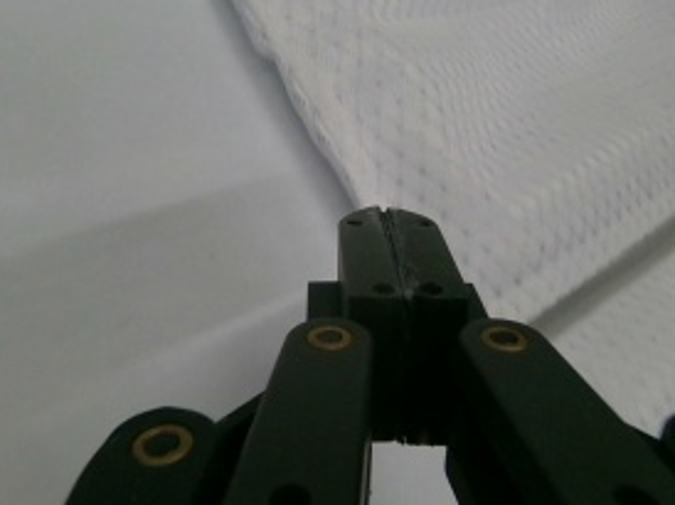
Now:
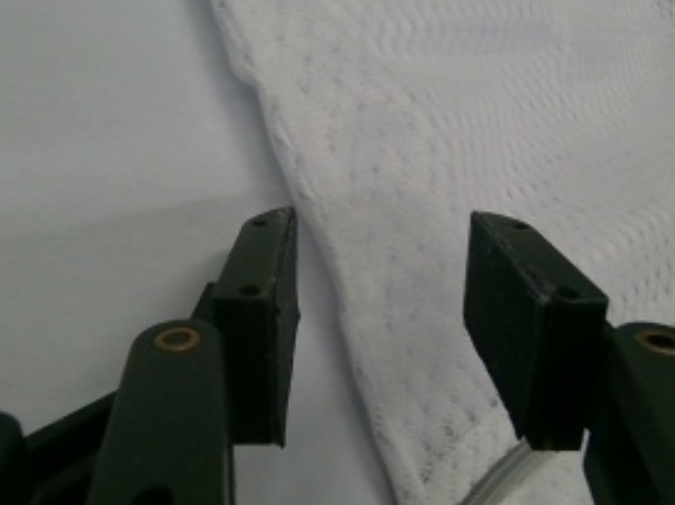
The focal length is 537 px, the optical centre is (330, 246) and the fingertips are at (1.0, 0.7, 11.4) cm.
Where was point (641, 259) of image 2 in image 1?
[622, 169]
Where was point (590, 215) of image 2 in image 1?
[572, 136]
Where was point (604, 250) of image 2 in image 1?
[587, 163]
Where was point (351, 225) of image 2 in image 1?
[361, 156]
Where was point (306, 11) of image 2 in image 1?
out of view
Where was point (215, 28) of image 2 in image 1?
[237, 16]
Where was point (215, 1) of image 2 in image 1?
out of view
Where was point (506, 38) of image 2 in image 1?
out of view
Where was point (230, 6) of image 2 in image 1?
out of view
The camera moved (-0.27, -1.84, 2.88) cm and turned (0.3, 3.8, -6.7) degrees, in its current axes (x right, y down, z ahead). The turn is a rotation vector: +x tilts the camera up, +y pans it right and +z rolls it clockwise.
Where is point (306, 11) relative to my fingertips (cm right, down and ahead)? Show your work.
Match in image 1: out of view, so can't triangulate
Estimated depth ≈ 13.9 cm
Right of the camera = (x - centre x) * depth / focal length = (306 - 330) * 13.9 / 537 = -0.6 cm
Down from the camera = (y - centre y) * depth / focal length = (11 - 246) * 13.9 / 537 = -6.1 cm
From the fingertips = (right, down, depth) - fingertips = (-0.6, -6.1, 13.9) - (1.0, 0.7, 11.4) = (-1.6, -6.8, 2.5) cm
Between the fingers? no
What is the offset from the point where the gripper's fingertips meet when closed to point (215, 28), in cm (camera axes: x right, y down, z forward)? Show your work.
Match in image 1: (237, 16)
Lens distortion: small
Corrected for the turn = (237, 16) rotated by (-0.3, -3.8, 6.7) degrees = (228, 5)
Parallax in y = 5 - 28 = -23 px
Pixels from centre = 5 - 246 = -241 px
Depth = (focal length * move down - pixels from centre * move ahead) / parallax = (537 * (-1.84) - (-241) * 2.88) / (-23) = (-988.08 - (-694.08)) / (-23) = -294 / (-23) = 12.8 cm
Right of the camera = (x - centre x) * depth / focal length = (215 - 330) * 12.8 / 537 = -2.7 cm
Down from the camera = (y - centre y) * depth / focal length = (28 - 246) * 12.8 / 537 = -5.2 cm
From the fingertips = (right, down, depth) - fingertips = (-2.7, -5.2, 12.8) - (1.0, 0.7, 11.4) = (-3.7, -5.9, 1.4) cm
Between the fingers? no
